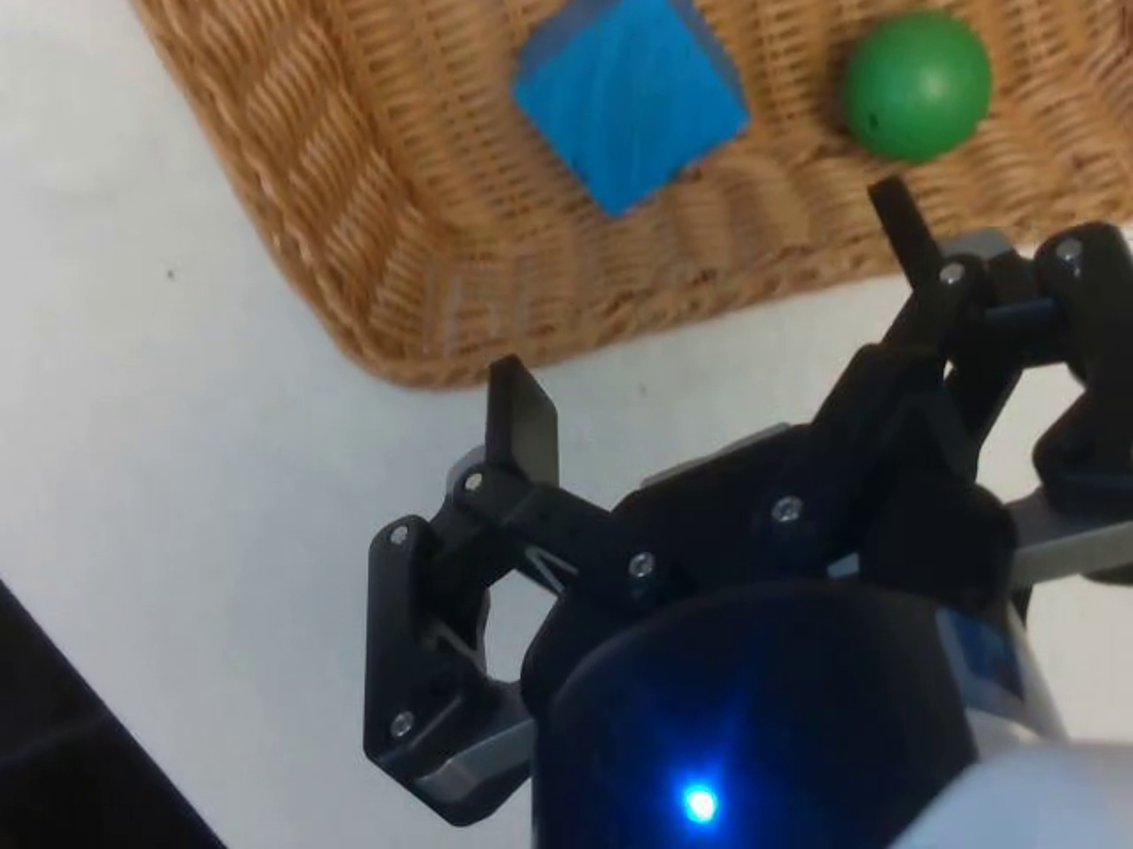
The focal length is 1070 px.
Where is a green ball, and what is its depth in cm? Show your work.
Location: (916, 85)
Edge pixels: (841, 87), (992, 87)
Span in the image = 992 − 841 = 151 px
Real span ≈ 4.3 cm
Distance = focal length × real span / span in the image = 1070 × 4.3 / 151 = 30.5 cm
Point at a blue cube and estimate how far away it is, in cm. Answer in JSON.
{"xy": [629, 99], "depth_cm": 30.2}
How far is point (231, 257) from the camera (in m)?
0.41
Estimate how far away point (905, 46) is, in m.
0.32
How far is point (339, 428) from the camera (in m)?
0.45
